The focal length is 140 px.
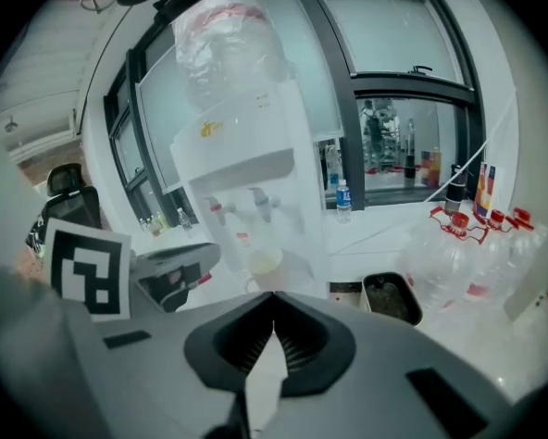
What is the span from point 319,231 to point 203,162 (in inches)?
9.76

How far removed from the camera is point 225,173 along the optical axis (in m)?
0.24

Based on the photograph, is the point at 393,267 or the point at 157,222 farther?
the point at 157,222

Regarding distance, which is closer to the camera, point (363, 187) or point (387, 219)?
point (387, 219)

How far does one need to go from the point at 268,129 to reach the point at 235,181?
0.12 meters

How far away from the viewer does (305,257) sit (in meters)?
0.31

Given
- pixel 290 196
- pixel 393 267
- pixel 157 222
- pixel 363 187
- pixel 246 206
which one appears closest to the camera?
pixel 290 196

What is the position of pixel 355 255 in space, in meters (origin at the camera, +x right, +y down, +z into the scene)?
(0.348, 0.150, 0.537)

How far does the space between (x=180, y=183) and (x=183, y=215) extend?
43.8 centimetres

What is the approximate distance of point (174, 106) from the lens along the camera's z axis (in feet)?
2.58

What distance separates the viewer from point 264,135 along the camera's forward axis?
0.616 ft

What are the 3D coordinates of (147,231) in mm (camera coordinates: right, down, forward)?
(-1541, 133, 1359)

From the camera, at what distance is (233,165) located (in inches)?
8.85

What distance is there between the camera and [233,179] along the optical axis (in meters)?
0.26

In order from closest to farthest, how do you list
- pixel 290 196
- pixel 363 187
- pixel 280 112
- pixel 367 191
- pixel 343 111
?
pixel 280 112
pixel 290 196
pixel 343 111
pixel 363 187
pixel 367 191

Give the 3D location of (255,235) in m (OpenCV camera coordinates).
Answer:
(-0.043, 0.038, 0.328)

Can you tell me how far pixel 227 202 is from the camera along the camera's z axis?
1.010 feet

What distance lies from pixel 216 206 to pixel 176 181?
1219 millimetres

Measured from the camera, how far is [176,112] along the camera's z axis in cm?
80.9

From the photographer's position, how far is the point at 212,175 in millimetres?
252

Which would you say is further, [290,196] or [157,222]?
[157,222]

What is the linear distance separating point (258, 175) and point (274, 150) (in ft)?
0.20

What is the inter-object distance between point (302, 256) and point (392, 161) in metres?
1.06
